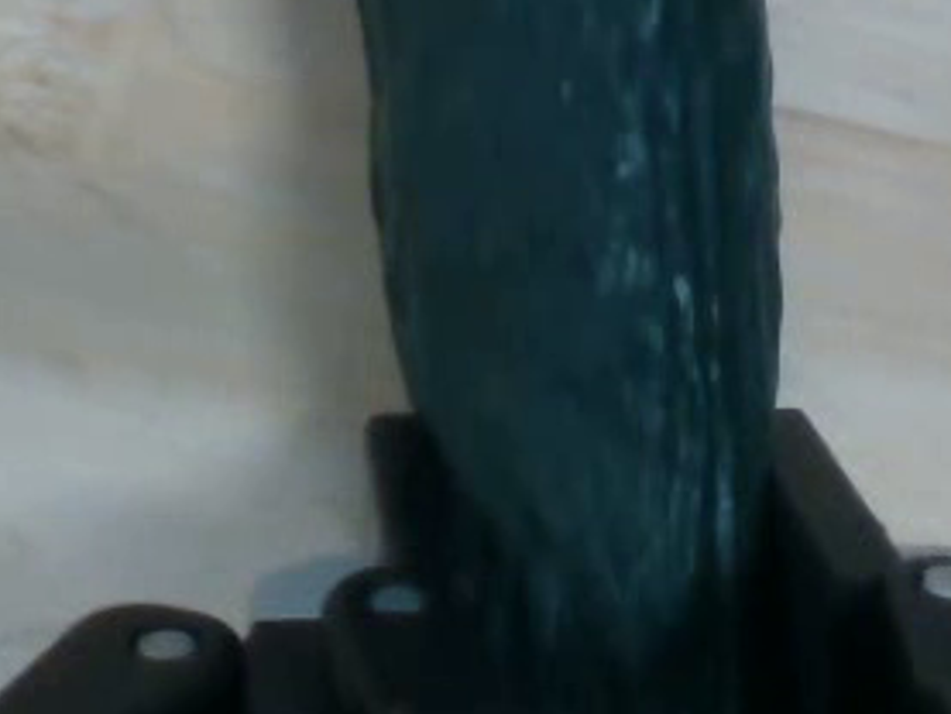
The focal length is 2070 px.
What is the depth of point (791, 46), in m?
0.22
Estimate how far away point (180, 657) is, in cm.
14.5
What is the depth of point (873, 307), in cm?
21.9
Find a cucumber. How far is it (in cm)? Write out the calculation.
Location: (564, 163)
Endpoints: (372, 179), (775, 136)
Size in pixels = √((775 - 372)² + (179 - 136)²) = 405 px
Real size ≈ 3.6 cm
Distance from the camera = focal length · real size / size in pixels = 2070 · 3.6 / 405 = 18.4 cm
